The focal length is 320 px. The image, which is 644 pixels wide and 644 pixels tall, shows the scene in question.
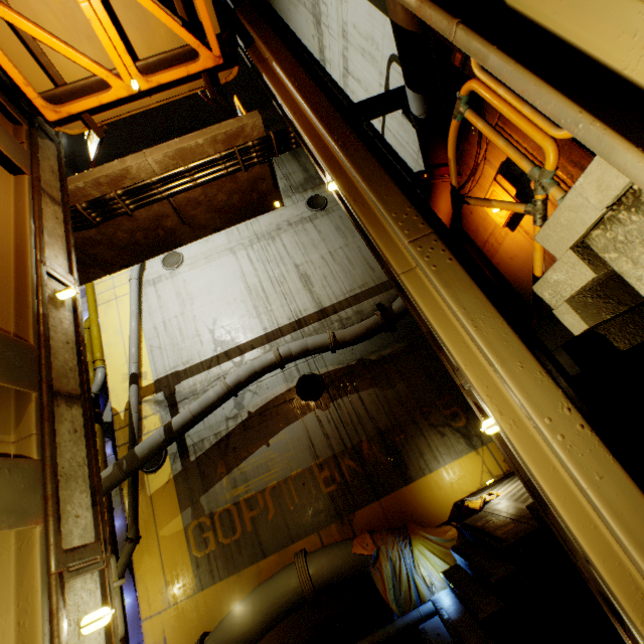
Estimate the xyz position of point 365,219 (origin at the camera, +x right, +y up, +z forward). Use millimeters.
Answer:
(432, 1008, 3178)

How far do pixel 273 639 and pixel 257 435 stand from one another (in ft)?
13.9

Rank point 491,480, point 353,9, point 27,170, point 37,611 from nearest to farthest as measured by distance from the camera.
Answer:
point 37,611 → point 27,170 → point 353,9 → point 491,480

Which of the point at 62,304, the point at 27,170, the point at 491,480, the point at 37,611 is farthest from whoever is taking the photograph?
the point at 491,480

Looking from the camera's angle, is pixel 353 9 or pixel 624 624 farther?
pixel 353 9

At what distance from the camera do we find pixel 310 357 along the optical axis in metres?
9.61

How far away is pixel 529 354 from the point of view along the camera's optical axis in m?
2.04

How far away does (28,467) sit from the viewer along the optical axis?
7.74 ft

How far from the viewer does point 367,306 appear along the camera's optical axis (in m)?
10.2

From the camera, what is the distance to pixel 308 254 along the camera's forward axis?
11.2 metres

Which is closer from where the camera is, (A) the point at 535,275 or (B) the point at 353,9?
(A) the point at 535,275

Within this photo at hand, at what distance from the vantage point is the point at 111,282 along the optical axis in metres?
11.5

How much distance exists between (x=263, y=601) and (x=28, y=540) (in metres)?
5.68

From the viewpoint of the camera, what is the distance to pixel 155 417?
925 centimetres

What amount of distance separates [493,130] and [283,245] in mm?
9451

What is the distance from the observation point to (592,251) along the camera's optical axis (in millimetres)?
2148

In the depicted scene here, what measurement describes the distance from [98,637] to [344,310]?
28.1 feet

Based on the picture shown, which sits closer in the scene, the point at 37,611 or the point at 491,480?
the point at 37,611

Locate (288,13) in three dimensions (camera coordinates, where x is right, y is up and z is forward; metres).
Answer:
(-1.05, 9.58, 10.00)

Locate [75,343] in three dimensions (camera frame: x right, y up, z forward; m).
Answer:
(-2.76, -0.24, 3.61)

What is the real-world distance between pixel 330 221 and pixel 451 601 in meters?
10.6

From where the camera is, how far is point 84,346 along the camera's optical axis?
11.9 ft

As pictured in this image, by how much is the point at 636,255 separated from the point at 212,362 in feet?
31.5
